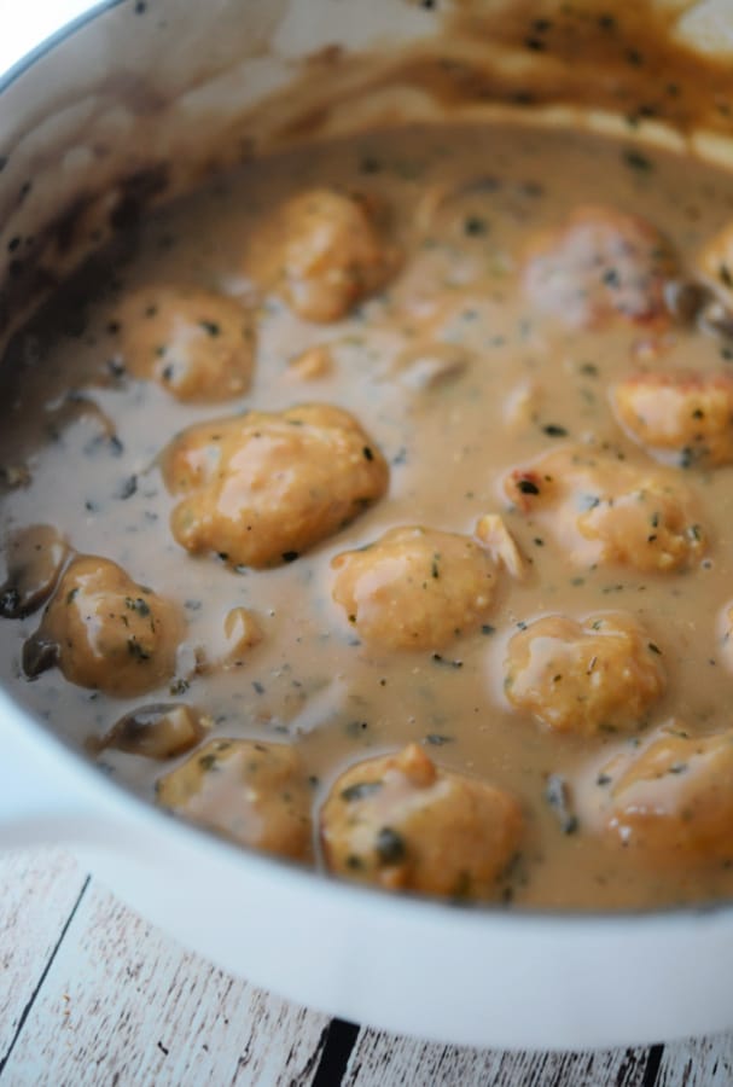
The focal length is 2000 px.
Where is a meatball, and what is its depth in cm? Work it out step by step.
Location: (269, 482)
Edges: (175, 506), (383, 458)
Apparent size = √((383 − 175)² + (506 − 458)²) = 213 px
Actual size ≈ 4.6 cm
Distance = focal length × actual size ÷ apparent size = 2000 × 4.6 ÷ 213 = 43.2 cm
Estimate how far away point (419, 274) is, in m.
0.495
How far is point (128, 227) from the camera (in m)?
0.499
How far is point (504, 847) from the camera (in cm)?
38.1
